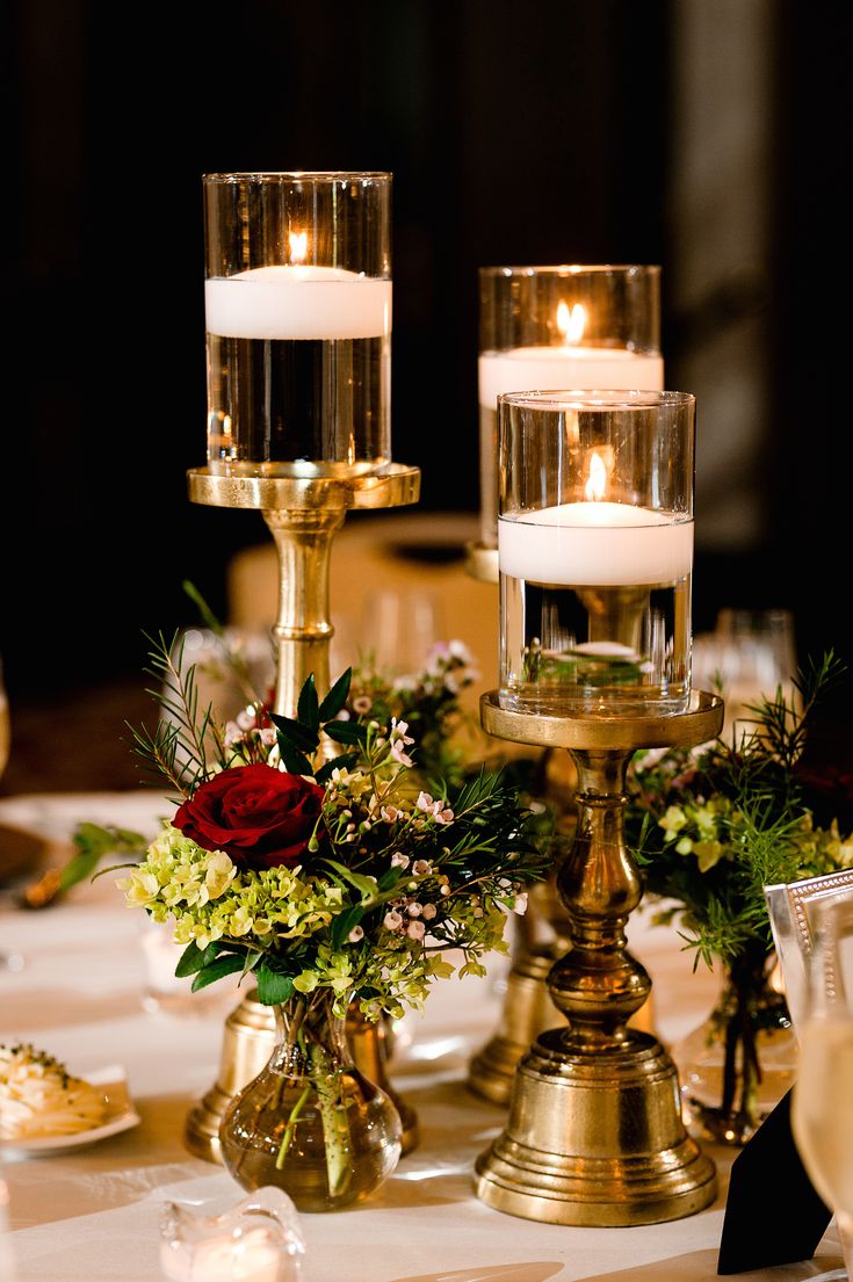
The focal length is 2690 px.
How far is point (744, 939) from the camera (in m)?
1.27
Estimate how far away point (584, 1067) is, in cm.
123.1
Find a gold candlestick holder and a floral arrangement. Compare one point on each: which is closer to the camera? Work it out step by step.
Gold candlestick holder: pixel (297, 658), depth ≈ 131.8 cm
Floral arrangement: pixel (324, 890), depth ≈ 117.1 cm
Compare the depths: 117.1 < 131.8
Closer to the camera: floral arrangement
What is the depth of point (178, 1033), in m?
1.47
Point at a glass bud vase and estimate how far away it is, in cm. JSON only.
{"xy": [312, 1118], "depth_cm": 120.7}
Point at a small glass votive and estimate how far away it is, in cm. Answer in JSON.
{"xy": [595, 551], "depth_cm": 117.1}
